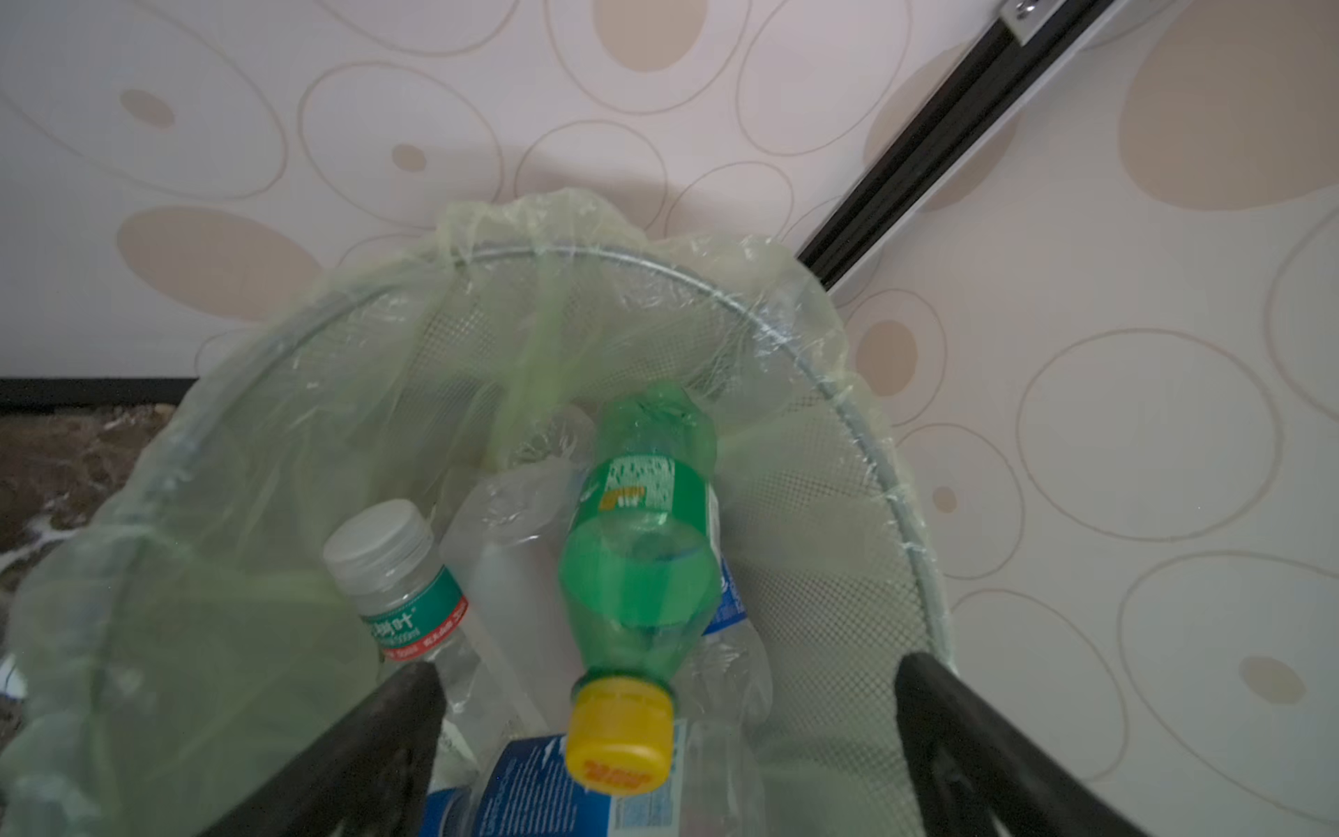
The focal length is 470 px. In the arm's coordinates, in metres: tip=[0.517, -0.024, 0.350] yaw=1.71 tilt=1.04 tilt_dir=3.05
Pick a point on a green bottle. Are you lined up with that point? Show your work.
Green bottle: at (639, 573)
Where the gripper would land if lowered straight down: (595, 692)
Offset right in the picture: about 0.014 m
Offset up in the picture: about 0.035 m
Picture right, in the arm's axes = (cos(yaw), sin(yaw)) = (cos(1.71), sin(1.71)) = (-0.139, 0.990)
Picture up, in the arm's axes = (-sin(yaw), cos(yaw)) = (-0.990, -0.139)
Move = offset right * picture right + offset up * picture up = 0.014 * (-0.139, 0.990) + 0.035 * (-0.990, -0.139) = (-0.037, 0.009) m
Target = tip + move = (0.517, -0.024) + (-0.037, 0.009) = (0.480, -0.015) m
Length of the move = sqrt((-0.037)^2 + 0.009^2) = 0.038 m
Lined up (within 0.02 m)? 0.038 >= 0.02, so no
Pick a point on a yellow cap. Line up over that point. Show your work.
Yellow cap: at (621, 734)
Where the gripper would land if lowered straight down: (595, 692)
Offset right in the picture: about 0.006 m
Offset up in the picture: about -0.009 m
Picture right, in the arm's axes = (cos(yaw), sin(yaw)) = (cos(1.71), sin(1.71)) = (-0.139, 0.990)
Picture up, in the arm's axes = (-sin(yaw), cos(yaw)) = (-0.990, -0.139)
Move = offset right * picture right + offset up * picture up = 0.006 * (-0.139, 0.990) + (-0.009) * (-0.990, -0.139) = (0.008, 0.007) m
Target = tip + move = (0.517, -0.024) + (0.008, 0.007) = (0.525, -0.017) m
Length of the move = sqrt(0.008^2 + 0.007^2) = 0.011 m
Lined up already (within 0.02 m)? 0.011 < 0.02, so yes
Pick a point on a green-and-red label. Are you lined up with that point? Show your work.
Green-and-red label: at (411, 629)
Where the gripper would land if lowered straight down: (595, 692)
Offset right in the picture: about -0.062 m
Offset up in the picture: about 0.027 m
Picture right, in the arm's axes = (cos(yaw), sin(yaw)) = (cos(1.71), sin(1.71)) = (-0.139, 0.990)
Picture up, in the arm's axes = (-sin(yaw), cos(yaw)) = (-0.990, -0.139)
Move = offset right * picture right + offset up * picture up = -0.062 * (-0.139, 0.990) + 0.027 * (-0.990, -0.139) = (-0.018, -0.065) m
Target = tip + move = (0.517, -0.024) + (-0.018, -0.065) = (0.499, -0.089) m
Length of the move = sqrt((-0.018)^2 + (-0.065)^2) = 0.067 m
Lined up (within 0.02 m)? 0.067 >= 0.02, so no
